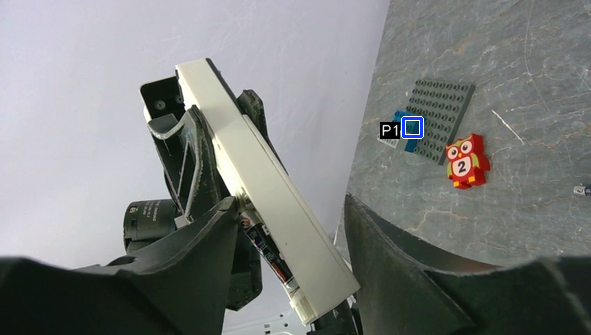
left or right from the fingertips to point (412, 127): Right
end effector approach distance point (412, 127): 29.8 cm
